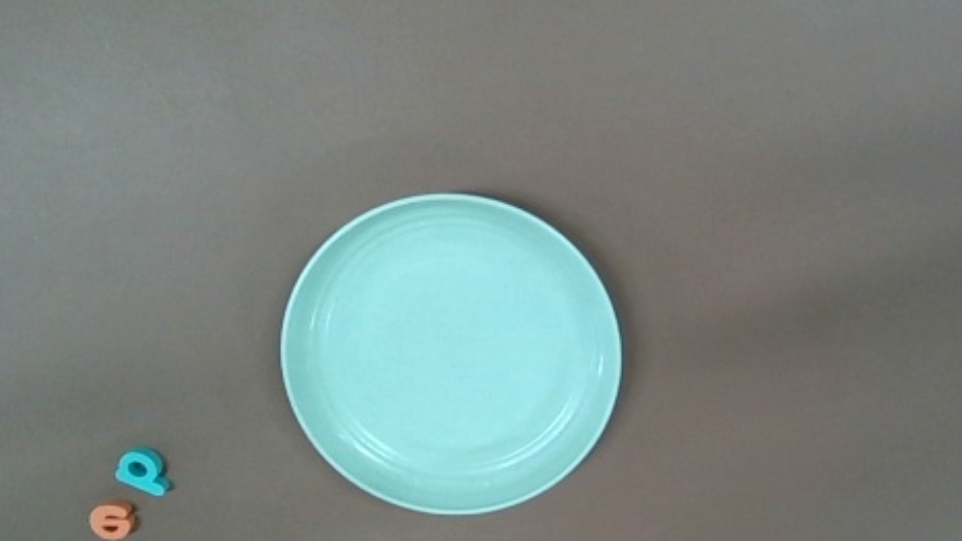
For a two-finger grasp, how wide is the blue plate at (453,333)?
19.8cm.
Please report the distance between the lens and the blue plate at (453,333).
48.3cm.
